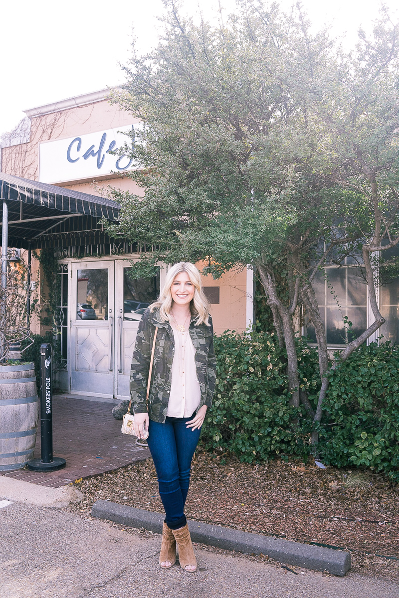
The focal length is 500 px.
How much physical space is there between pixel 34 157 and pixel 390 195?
7494mm

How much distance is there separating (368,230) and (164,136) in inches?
87.7

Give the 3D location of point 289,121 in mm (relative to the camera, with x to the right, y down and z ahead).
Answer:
(776, -1542, 4340)

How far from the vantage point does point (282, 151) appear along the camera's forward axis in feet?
13.2

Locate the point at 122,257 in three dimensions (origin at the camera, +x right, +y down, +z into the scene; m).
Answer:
(-1.27, -0.69, 8.26)

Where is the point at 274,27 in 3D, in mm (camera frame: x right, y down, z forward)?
(646, -2337, 4309)

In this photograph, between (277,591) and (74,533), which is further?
(74,533)

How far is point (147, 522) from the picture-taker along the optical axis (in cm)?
361

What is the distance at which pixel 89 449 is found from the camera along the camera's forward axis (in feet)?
18.5

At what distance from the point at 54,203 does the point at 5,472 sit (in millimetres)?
3022

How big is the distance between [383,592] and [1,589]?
215 centimetres

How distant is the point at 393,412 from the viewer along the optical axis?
13.8 ft

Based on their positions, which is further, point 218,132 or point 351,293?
point 351,293

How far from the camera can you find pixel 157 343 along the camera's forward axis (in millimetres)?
2990

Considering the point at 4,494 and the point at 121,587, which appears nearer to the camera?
the point at 121,587

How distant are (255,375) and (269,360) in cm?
20

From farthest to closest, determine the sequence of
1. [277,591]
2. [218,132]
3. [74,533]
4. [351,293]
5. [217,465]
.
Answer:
[351,293] > [217,465] > [218,132] > [74,533] > [277,591]

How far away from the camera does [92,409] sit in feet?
25.3

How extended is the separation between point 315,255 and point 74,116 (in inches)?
232

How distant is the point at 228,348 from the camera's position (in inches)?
201

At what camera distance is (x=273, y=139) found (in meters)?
4.00

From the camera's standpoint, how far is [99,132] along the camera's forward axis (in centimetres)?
865

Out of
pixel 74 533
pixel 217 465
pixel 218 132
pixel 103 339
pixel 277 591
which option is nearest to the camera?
pixel 277 591
